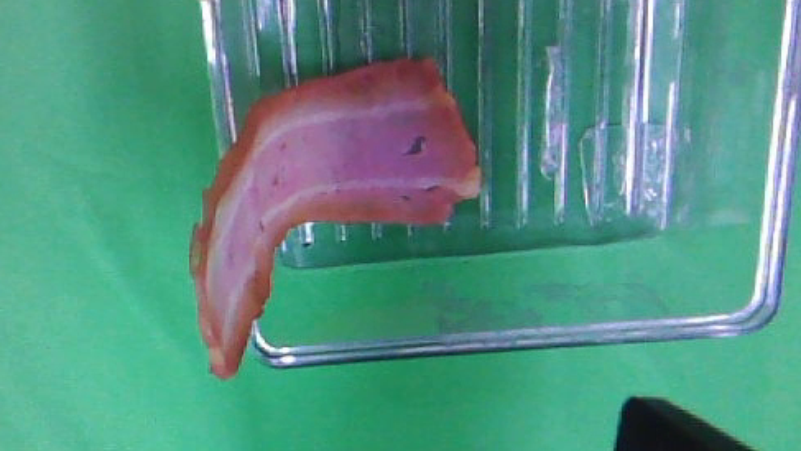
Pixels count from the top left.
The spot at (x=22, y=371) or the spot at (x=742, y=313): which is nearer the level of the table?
spot at (x=22, y=371)
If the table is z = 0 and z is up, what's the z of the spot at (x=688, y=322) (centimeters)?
4.9
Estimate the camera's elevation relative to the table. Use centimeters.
23.8
